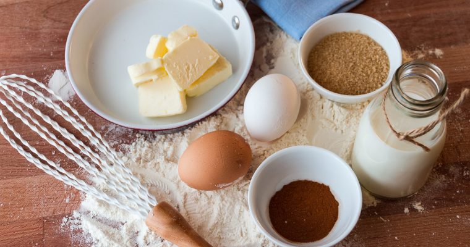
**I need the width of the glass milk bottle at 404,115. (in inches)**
2.4 inches

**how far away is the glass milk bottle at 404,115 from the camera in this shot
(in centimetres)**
47.8 centimetres

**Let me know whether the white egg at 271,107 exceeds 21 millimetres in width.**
yes

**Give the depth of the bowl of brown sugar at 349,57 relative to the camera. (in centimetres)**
60.6 centimetres

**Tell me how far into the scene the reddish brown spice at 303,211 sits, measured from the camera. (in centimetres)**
53.8 centimetres

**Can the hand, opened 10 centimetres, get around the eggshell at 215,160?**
yes

